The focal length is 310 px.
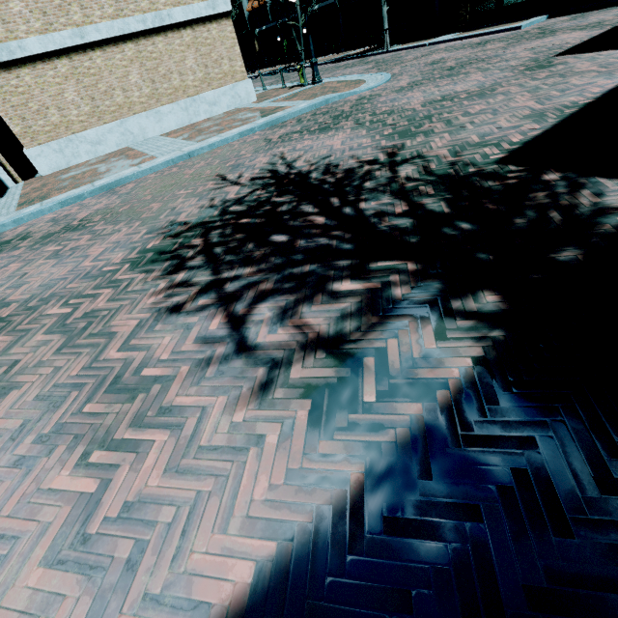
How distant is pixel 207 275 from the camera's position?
139 inches

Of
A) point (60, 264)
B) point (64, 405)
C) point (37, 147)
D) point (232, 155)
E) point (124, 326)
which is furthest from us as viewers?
point (37, 147)

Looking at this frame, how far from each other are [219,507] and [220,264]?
2631 millimetres

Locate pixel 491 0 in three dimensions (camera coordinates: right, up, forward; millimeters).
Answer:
(9632, 16240, 16266)

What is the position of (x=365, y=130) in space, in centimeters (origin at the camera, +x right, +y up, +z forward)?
(123, 389, 674)

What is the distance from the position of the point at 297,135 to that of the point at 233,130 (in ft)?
9.65

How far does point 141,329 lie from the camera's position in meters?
3.03

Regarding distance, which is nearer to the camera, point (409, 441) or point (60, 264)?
point (409, 441)

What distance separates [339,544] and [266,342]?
4.74 feet

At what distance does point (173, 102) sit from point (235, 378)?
47.8 ft

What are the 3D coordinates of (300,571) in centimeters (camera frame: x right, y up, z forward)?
(-4, -118, 139)

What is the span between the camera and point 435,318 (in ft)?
7.61

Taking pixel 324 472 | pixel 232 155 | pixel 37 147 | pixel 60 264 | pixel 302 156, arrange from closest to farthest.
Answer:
pixel 324 472 < pixel 60 264 < pixel 302 156 < pixel 232 155 < pixel 37 147

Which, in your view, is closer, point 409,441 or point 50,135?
point 409,441

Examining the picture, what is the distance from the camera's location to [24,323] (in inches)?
143

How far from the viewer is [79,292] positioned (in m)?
3.92

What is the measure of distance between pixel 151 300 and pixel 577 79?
29.0 feet

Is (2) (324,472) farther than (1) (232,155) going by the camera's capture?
No

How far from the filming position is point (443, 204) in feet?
11.8

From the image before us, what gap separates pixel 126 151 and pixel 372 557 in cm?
1408

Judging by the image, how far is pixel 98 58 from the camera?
10.9m

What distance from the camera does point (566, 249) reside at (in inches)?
101

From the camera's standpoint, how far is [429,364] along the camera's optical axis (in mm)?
2033
